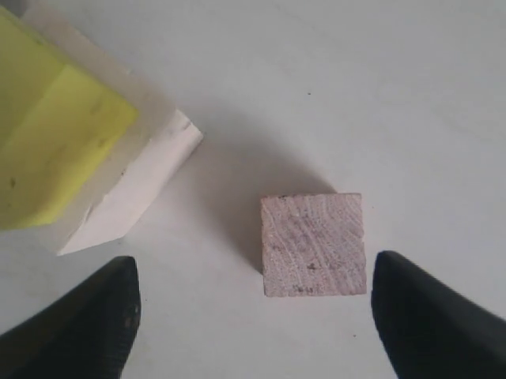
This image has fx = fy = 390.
Input: If your gaze crosses the photo side to side and lands on the tiny cube at [313, 254] later than the yellow cube at [62, 120], which edge is it heading toward, right or left?
Output: right
Input: If you faced the camera, which of your ears, left or right, would be nearer to the yellow cube at [62, 120]?
Output: right
